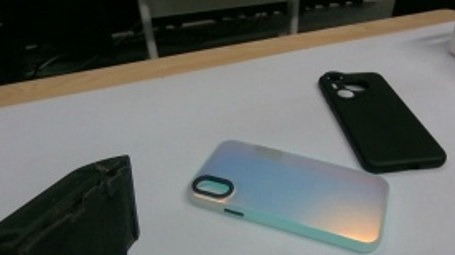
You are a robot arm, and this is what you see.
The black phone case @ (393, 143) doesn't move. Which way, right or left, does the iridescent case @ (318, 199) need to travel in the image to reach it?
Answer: Right.
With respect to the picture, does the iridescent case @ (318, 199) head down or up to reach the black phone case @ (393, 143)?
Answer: Up.
